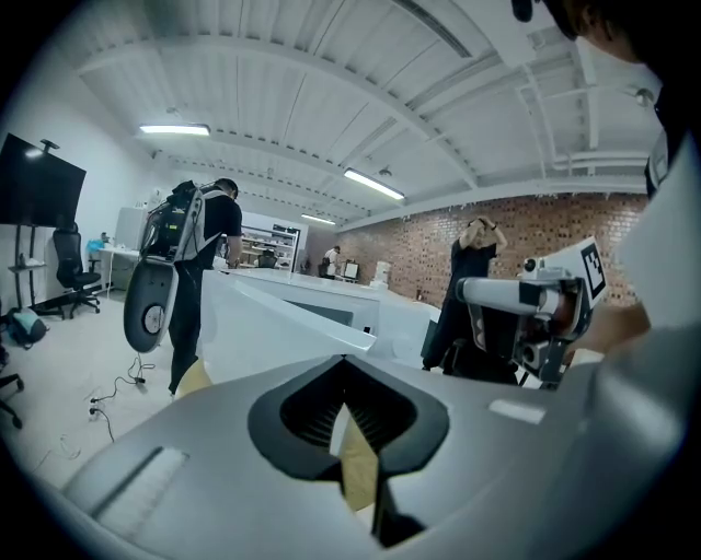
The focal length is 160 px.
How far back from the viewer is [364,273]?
194.93 inches

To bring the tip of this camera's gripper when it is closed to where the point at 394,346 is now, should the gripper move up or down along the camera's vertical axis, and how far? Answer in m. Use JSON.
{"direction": "down", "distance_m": 0.075}

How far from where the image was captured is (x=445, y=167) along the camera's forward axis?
2.269 meters

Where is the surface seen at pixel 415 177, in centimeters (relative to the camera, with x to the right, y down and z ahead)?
(130.8, -198.6, 281.3)

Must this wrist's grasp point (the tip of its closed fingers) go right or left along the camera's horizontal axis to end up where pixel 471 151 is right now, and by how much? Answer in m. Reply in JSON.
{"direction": "right", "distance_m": 1.780}

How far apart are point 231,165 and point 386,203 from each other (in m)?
4.071

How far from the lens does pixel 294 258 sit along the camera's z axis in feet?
18.180

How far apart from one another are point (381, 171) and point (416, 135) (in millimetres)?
778

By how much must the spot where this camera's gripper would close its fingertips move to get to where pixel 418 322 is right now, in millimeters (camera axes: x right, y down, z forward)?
(124, 28, 183)

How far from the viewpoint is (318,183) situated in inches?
147.14

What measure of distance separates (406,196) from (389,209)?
0.741 meters

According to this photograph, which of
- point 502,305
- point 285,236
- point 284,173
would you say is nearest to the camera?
point 502,305

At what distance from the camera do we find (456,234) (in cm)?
259.7

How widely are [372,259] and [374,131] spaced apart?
3.191 m

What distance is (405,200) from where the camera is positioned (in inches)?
146.79

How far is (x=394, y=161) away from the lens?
2.465 meters

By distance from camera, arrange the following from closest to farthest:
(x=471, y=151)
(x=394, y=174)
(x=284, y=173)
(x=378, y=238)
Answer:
(x=471, y=151) < (x=394, y=174) < (x=284, y=173) < (x=378, y=238)

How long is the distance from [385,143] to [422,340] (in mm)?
2872

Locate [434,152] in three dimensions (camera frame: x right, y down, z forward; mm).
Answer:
(1313, -1947, 2009)

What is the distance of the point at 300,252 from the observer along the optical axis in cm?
554.6

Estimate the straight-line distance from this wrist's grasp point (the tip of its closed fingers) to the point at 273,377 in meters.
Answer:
0.059

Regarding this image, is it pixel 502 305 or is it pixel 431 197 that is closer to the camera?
pixel 502 305

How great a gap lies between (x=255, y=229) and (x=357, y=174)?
4.112 m

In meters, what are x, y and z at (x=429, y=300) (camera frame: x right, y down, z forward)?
(1.558, 0.413, 2.977)

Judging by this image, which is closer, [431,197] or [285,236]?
[431,197]

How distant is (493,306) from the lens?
129 mm
